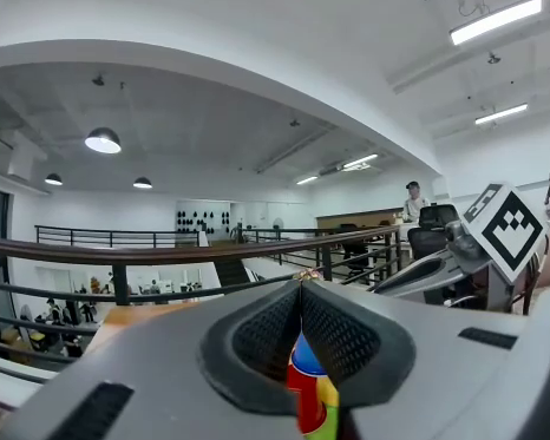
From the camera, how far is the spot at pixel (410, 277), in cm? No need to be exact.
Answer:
19
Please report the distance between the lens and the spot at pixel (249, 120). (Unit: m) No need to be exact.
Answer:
3.45
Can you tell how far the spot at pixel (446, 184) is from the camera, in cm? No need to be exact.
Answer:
333
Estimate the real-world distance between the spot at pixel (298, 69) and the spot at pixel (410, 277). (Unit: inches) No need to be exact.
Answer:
66
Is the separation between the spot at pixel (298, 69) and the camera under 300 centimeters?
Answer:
yes
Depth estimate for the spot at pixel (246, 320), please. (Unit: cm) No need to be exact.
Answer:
7
